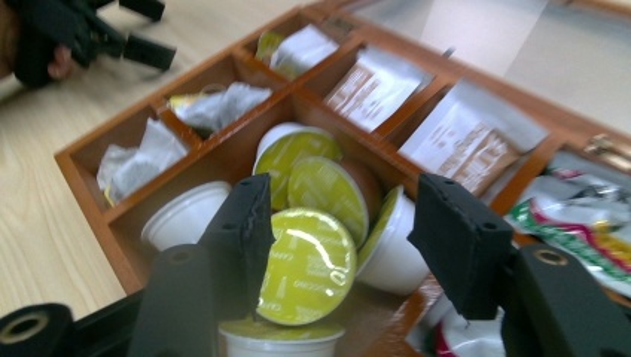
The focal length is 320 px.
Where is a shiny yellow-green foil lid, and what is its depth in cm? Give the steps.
Position in the image: (307, 267)
Edges: (300, 324), (319, 211)
Size in pixels = √((319 - 300)² + (324 - 211)²) = 115 px
Real size ≈ 5.1 cm
Distance = focal length × real size / size in pixels = 320 × 5.1 / 115 = 14.2 cm
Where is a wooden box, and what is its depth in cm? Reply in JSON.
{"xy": [88, 177], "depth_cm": 18.8}
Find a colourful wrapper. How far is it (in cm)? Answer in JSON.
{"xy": [578, 204], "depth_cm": 14.0}
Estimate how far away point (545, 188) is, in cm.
14.6
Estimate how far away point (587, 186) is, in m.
0.145
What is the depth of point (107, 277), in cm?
19.7
